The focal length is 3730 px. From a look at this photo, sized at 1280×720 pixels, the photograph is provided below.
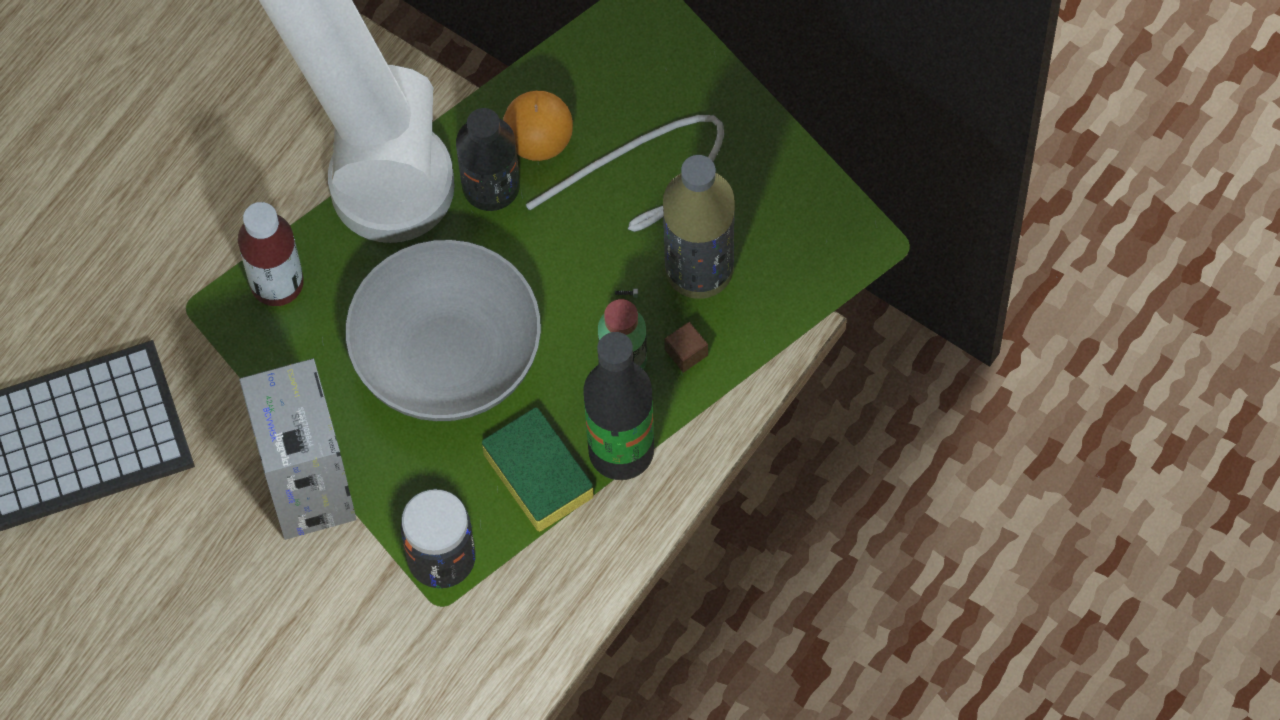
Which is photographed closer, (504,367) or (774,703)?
(504,367)

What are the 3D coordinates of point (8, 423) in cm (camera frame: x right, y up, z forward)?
(-57.5, -5.8, 340.0)

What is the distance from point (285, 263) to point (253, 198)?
0.139 m

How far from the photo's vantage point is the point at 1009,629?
4.052 metres

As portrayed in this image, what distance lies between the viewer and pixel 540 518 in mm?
3337

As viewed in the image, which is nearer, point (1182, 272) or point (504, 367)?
point (504, 367)

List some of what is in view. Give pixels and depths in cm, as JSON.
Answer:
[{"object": "cube", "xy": [686, 347], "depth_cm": 340.4}, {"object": "bottle", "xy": [698, 230], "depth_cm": 332.2}]

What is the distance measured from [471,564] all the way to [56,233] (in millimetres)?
522

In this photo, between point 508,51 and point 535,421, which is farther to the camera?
point 508,51

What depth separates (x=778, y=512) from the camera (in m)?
4.111

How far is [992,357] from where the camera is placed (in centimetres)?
415.7

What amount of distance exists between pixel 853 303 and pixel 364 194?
94.5 centimetres

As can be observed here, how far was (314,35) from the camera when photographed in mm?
3161

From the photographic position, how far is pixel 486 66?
433.9 cm

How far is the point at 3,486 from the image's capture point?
11.073 ft

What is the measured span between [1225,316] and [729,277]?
3.088 ft

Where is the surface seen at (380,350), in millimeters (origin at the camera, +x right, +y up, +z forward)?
(-238, 9, 3424)

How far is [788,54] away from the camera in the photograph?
3842mm
